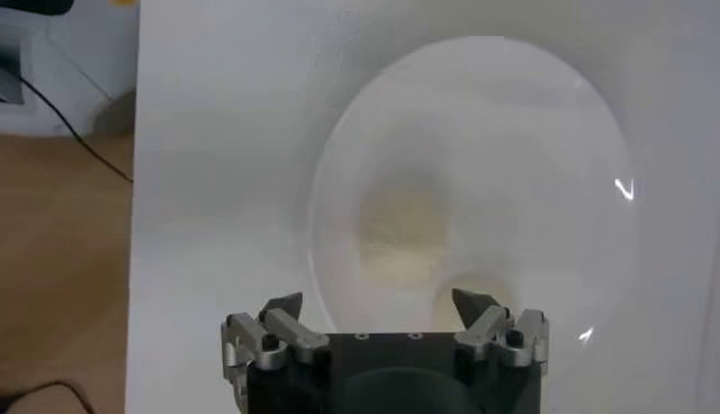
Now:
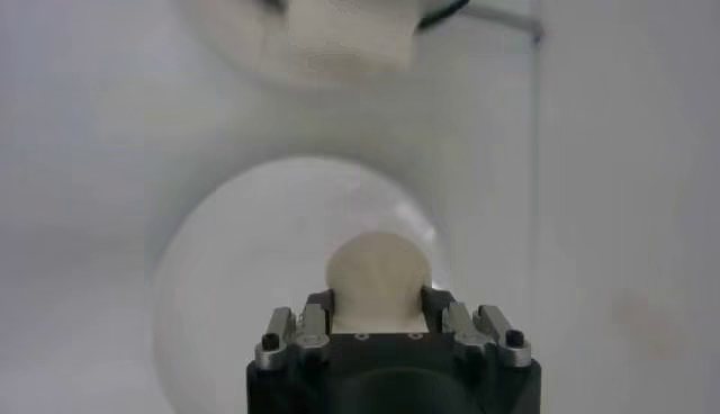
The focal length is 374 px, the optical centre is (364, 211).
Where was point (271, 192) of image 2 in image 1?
[441, 86]
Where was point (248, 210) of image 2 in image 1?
[413, 106]
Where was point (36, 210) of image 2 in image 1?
[190, 90]
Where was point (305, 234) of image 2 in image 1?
[471, 142]
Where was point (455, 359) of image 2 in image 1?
on the gripper
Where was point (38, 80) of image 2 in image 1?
out of view
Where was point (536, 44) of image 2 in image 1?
out of view
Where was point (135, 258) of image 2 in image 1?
[288, 154]
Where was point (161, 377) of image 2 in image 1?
[316, 289]
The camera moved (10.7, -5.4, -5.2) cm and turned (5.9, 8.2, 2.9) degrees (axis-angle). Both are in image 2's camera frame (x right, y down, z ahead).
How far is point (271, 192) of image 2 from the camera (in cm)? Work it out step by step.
Same point in image 1: (441, 86)
Lens distortion: small
Without the rotation = (441, 86) rotated by (-5.9, -8.2, -2.9) degrees = (380, 127)
Disparity in x = 380 - 271 = 109 px
Pixels from centre = 380 - 364 = 16 px
Depth = (focal length × move right - pixels from centre × move ahead) / disparity = (374 × 10.7 - 16 × (-5.2)) / 109 = (4001.8 - (-83.2)) / 109 = 4085 / 109 = 37.5 cm
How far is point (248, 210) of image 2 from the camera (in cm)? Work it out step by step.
Same point in image 1: (413, 106)
Lens distortion: small
Without the rotation = (413, 106) rotated by (-5.9, -8.2, -2.9) degrees = (354, 146)
Disparity in x = 354 - 248 = 106 px
Pixels from centre = 354 - 364 = -10 px
Depth = (focal length × move right - pixels from centre × move ahead) / disparity = (374 × 10.7 - (-10) × (-5.2)) / 106 = (4001.8 - 52) / 106 = 3949.8 / 106 = 37.3 cm
